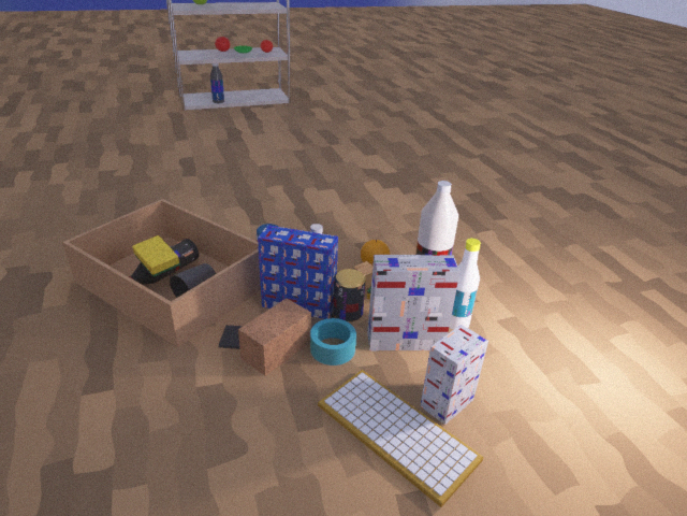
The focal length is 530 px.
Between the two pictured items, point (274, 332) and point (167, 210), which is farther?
point (167, 210)

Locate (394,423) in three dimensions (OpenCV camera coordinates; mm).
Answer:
(98, 316, 1015)

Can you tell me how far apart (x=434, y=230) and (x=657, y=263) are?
77.2 cm

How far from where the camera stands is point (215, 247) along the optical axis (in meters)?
1.45

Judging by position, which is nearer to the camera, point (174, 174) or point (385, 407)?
point (385, 407)

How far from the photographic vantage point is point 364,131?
236.5 centimetres

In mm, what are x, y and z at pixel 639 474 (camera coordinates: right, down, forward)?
(535, 391, 958)

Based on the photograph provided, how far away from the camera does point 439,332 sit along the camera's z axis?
1.18 metres

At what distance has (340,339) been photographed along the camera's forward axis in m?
1.23

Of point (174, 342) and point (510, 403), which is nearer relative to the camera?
point (510, 403)

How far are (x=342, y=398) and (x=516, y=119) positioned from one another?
78.17 inches

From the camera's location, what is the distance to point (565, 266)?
1.52m

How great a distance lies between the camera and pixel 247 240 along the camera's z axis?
53.01 inches

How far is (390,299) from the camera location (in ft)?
3.67

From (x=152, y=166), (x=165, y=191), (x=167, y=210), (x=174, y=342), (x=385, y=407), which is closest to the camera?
(x=385, y=407)

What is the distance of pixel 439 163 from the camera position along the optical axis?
2096mm

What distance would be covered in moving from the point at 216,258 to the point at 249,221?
232 mm

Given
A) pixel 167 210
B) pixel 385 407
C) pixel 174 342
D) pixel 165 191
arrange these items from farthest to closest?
pixel 165 191
pixel 167 210
pixel 174 342
pixel 385 407

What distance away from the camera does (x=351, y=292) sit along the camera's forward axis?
122.5 cm

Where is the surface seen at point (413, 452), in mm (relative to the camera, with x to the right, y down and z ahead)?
(127, 351, 959)

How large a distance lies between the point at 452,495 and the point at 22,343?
963 mm

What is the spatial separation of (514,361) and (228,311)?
2.229 ft

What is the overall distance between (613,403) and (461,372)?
0.38 m
